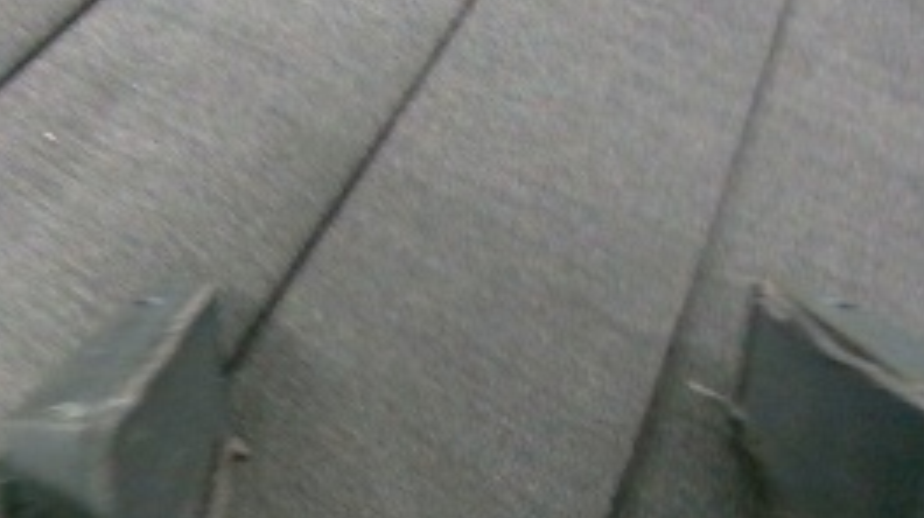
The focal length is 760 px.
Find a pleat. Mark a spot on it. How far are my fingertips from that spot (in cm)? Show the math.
Where the fingertips would meet: at (472, 317), depth: about 11.2 cm
Pleat: at (460, 204), depth: about 11.9 cm
Ahead = object depth - fingertip depth = 11.9 - 11.2 = 0.7 cm
Right of the fingertips: about -0.1 cm
Down from the fingertips: about -1.7 cm
Straight-line distance = sqrt(ahead^2 + right^2 + down^2) = sqrt(0.7^2 + (-0.1)^2 + (-1.7)^2) = 1.8 cm
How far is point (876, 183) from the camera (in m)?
0.120
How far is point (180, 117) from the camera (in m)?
0.126
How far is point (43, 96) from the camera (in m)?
0.128
